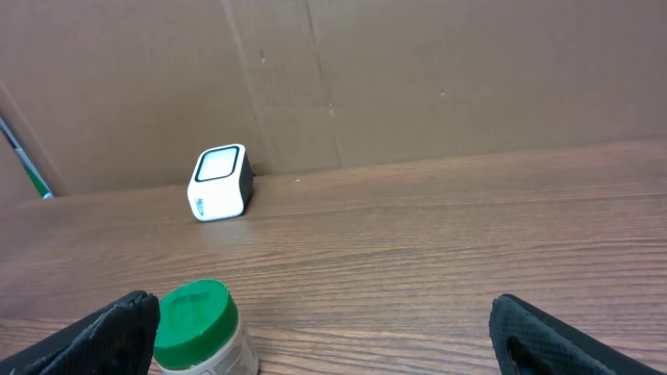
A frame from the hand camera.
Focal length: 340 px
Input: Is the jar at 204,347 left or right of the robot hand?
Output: Left, that's it.
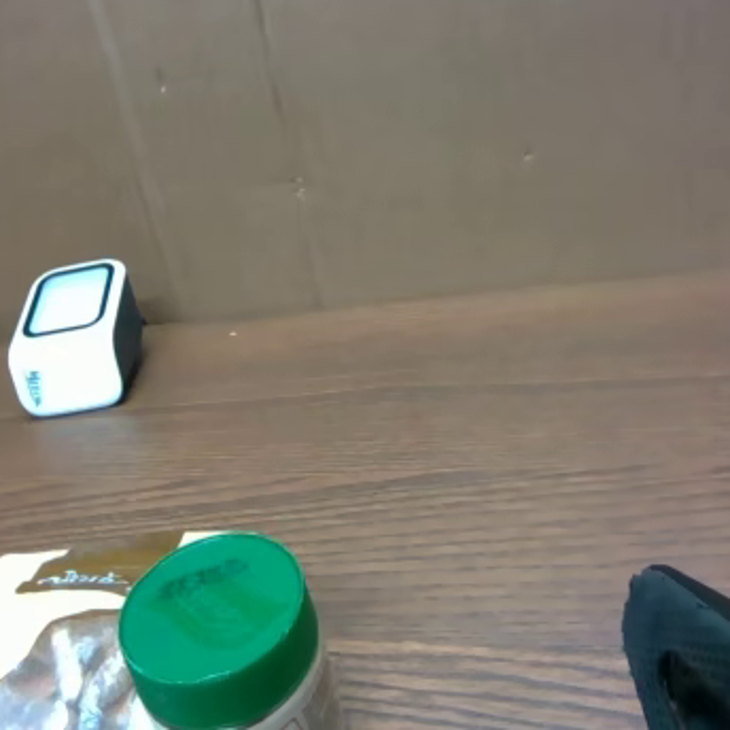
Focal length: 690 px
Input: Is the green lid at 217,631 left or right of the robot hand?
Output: Left, that's it.
